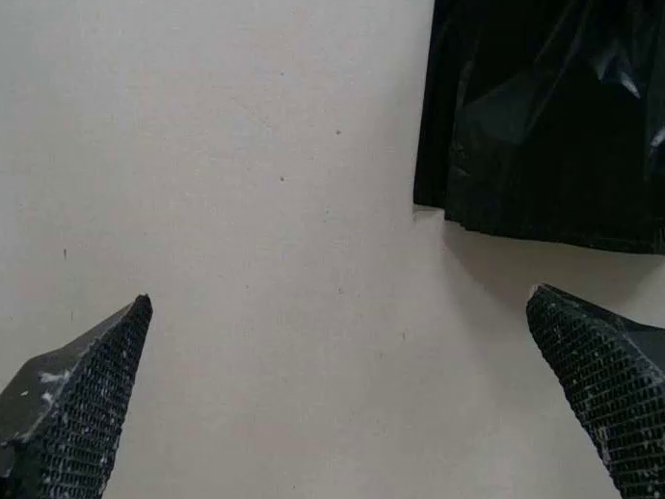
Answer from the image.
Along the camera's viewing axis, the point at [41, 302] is 56 centimetres out.
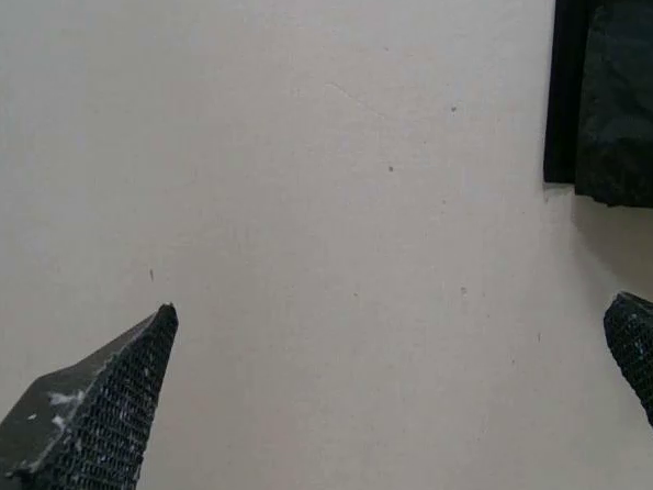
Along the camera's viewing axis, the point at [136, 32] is 56 centimetres out.
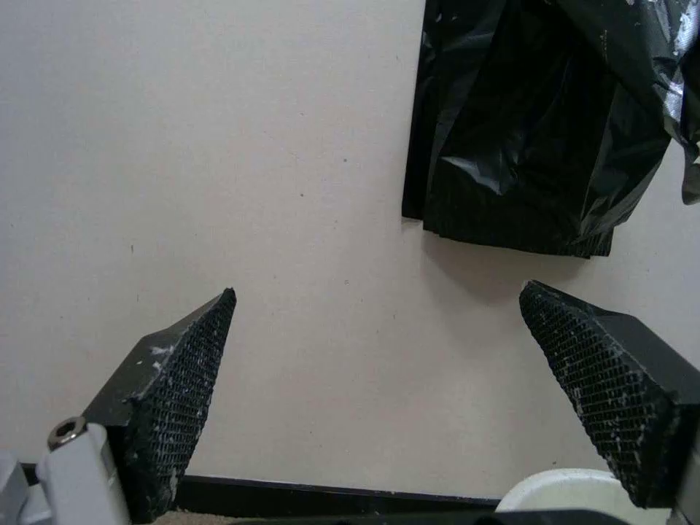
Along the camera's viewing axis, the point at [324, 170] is 52 centimetres out.
